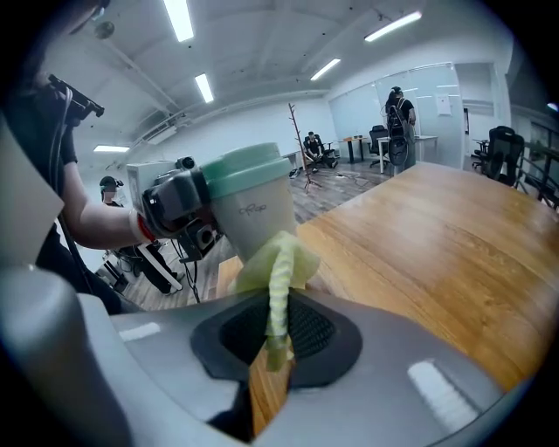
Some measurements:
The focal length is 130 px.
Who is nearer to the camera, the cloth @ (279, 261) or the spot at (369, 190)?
The cloth @ (279, 261).
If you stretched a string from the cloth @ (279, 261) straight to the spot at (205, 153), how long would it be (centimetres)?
486.7 centimetres.
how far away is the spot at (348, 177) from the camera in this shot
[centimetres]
268.2 centimetres.
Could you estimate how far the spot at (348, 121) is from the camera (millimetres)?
3616 millimetres.
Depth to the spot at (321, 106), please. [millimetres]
3887 millimetres.
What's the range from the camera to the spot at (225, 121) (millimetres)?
3449 millimetres.
